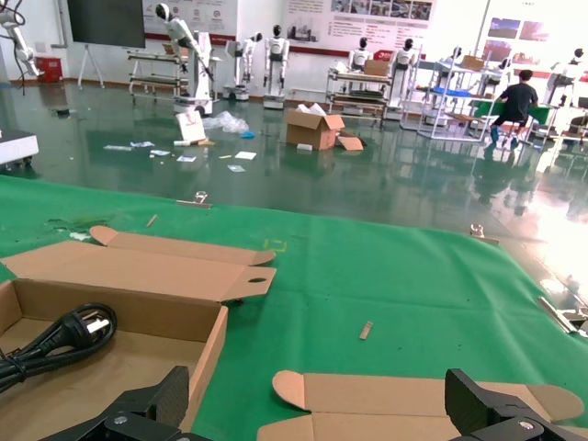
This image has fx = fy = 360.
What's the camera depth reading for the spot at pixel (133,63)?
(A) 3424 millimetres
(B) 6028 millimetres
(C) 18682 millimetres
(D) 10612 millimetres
B

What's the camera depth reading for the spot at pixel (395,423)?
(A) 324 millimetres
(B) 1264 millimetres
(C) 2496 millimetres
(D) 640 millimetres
A

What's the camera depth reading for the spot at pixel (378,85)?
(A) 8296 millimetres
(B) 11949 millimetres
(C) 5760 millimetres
C

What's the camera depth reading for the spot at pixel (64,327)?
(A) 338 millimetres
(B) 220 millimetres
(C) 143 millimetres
A

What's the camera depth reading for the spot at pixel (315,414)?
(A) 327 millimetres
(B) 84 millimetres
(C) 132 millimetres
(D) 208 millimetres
A

